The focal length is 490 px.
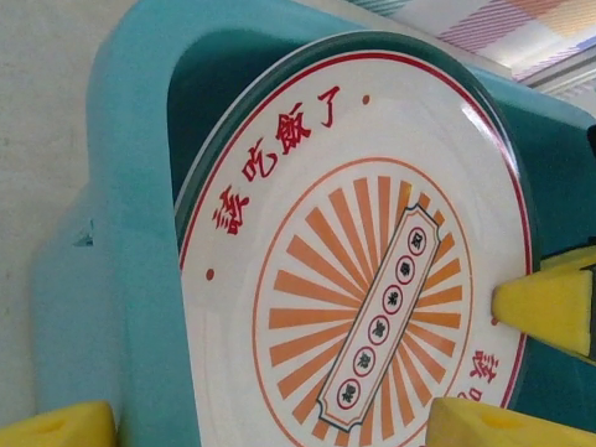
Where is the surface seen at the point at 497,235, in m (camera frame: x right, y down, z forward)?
(0.086, 0.006, 0.216)

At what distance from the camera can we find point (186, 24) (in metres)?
0.12

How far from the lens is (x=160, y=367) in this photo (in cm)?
9.4

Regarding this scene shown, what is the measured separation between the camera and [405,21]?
1.830 ft

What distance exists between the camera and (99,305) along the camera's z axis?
0.317 ft

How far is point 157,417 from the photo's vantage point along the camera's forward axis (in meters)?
0.09

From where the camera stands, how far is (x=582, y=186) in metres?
0.31

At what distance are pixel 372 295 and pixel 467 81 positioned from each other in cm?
8.9

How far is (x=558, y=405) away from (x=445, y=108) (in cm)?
25.2

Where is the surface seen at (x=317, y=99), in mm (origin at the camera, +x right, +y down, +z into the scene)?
(6, -38, 152)

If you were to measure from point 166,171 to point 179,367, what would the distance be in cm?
4.2

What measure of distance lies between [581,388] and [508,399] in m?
0.15

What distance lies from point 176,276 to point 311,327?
71 millimetres

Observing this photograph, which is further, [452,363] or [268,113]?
[452,363]

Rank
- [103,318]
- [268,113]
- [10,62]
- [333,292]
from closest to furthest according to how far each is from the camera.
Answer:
[103,318] < [268,113] < [333,292] < [10,62]

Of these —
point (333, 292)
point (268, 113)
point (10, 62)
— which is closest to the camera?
point (268, 113)

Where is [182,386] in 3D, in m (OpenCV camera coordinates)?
(-0.023, 0.033, 0.096)

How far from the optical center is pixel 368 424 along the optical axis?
6.99 inches

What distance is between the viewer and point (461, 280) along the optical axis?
207 mm

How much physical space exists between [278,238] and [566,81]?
0.72 metres

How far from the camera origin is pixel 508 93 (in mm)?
231

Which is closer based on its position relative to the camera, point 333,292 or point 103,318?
point 103,318

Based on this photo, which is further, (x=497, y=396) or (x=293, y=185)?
(x=497, y=396)
